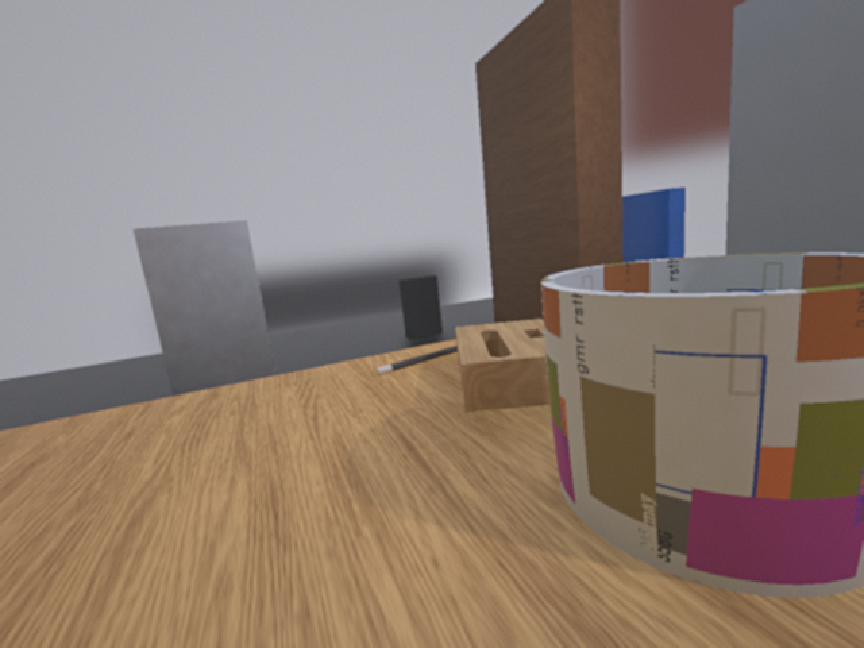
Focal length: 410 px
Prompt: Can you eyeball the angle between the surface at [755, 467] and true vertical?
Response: Around 2 degrees.

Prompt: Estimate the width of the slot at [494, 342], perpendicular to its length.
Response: Around 0.6 in.

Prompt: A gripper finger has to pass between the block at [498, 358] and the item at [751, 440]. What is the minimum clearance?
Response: Around 1.6 in.

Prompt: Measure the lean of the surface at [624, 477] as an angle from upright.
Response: Around 3 degrees.

